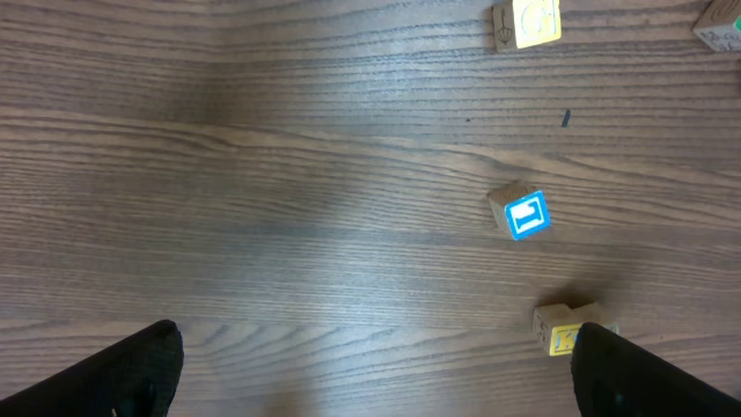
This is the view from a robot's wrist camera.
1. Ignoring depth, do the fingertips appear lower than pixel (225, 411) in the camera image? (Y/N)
N
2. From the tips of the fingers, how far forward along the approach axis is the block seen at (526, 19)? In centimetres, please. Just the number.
19.0
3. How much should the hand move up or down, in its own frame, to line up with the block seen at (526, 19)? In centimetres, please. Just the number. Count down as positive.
-7.6
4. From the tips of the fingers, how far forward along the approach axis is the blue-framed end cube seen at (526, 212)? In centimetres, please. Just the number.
17.5
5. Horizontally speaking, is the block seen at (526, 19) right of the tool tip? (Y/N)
Y
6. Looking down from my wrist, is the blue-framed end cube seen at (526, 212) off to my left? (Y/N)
N
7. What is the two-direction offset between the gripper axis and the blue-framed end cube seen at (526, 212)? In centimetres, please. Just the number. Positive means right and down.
(11.3, 5.1)
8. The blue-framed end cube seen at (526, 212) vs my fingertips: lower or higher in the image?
higher
